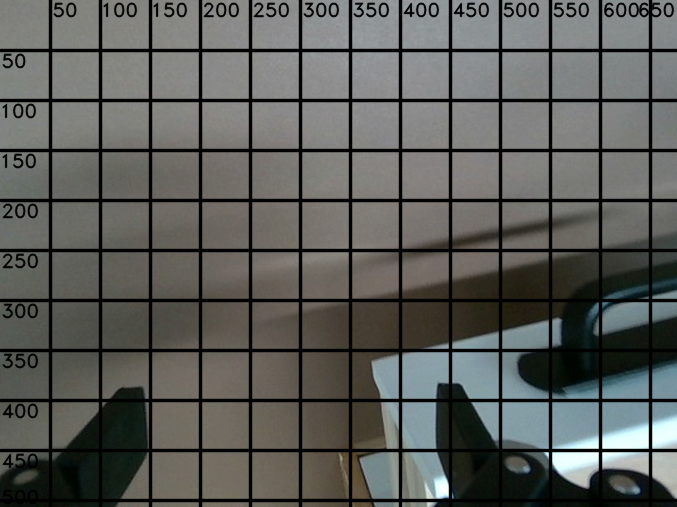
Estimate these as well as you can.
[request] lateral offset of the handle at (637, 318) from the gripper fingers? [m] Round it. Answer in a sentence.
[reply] It's 0.16 m to the right.
